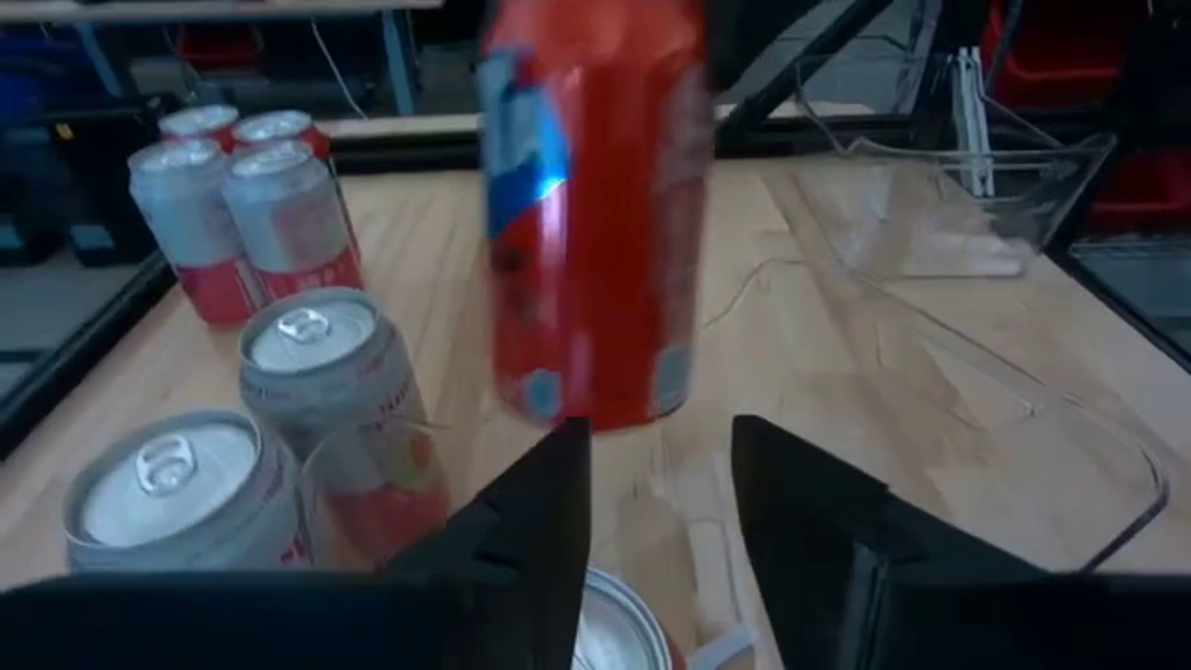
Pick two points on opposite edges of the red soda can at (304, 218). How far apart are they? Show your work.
Physical size ≈ 6.5 cm
Edge pixels: (242, 238), (341, 207)
Apparent size = √((341 - 242)² + (238 - 207)²) = 104 px
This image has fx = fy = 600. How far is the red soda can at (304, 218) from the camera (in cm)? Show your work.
Depth = focal length · physical size / apparent size = 600 · 6.5 / 104 = 37.5 cm
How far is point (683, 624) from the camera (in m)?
0.267
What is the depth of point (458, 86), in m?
3.394
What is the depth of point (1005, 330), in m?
0.419
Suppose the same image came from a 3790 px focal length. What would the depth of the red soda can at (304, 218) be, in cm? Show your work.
Depth = focal length · physical size / apparent size = 3790 · 6.5 / 104 = 236.9 cm
